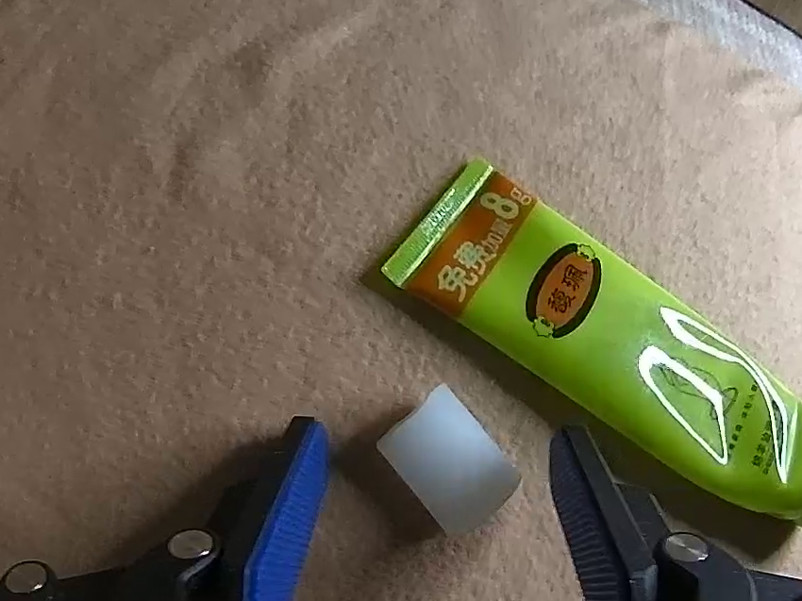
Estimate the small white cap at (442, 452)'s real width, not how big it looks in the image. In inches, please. I'd put it at 0.8 inches.
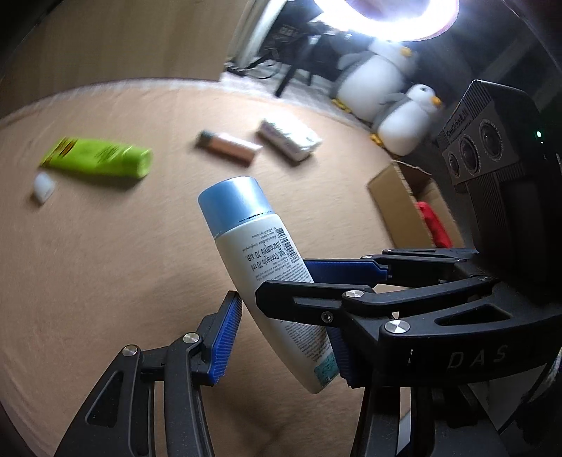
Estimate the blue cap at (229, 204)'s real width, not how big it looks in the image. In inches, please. I'd put it at 1.4 inches.
